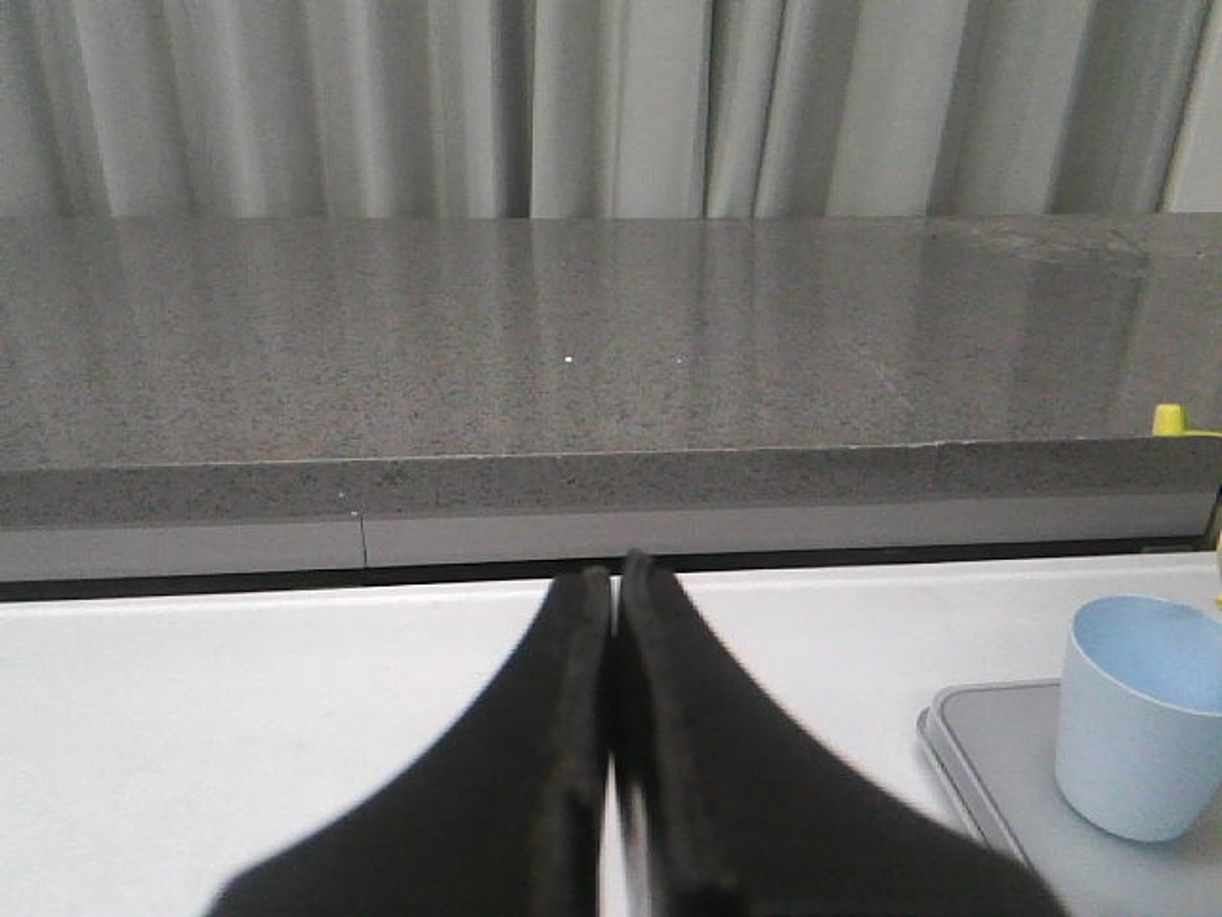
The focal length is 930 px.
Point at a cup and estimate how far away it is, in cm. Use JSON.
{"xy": [1148, 717], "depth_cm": 36.3}
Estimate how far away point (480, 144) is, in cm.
110.9
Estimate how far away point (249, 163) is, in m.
1.090
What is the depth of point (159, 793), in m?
0.465
